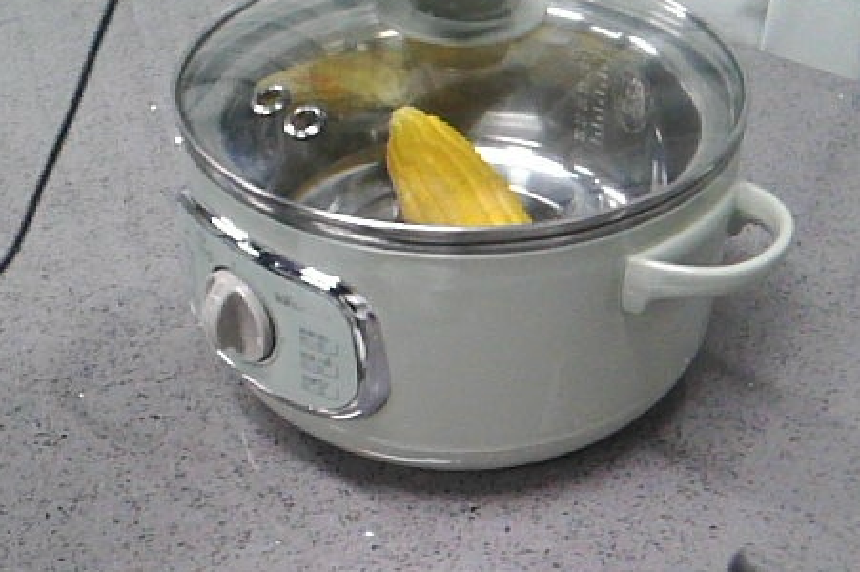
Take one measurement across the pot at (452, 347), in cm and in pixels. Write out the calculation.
Actual size ≈ 23.4 cm
Edge pixels: (185, 220), (790, 220)
Apparent size = 790 - 185 = 605 px
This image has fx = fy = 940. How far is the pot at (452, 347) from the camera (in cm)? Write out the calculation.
Distance from the camera = focal length · actual size / apparent size = 940 · 23.4 / 605 = 36.4 cm
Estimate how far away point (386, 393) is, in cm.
36.2
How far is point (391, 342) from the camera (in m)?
0.346
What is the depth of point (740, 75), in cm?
39.3
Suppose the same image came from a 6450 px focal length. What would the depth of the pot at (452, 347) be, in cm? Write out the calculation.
Distance from the camera = focal length · actual size / apparent size = 6450 · 23.4 / 605 = 249.5 cm
